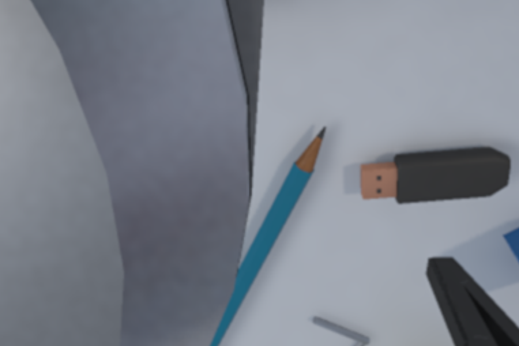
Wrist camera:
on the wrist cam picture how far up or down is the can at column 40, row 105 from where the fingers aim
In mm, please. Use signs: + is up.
64

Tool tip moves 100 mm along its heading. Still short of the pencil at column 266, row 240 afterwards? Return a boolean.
false

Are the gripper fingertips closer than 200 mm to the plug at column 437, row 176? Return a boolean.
true

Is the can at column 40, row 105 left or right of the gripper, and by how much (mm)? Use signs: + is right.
-7

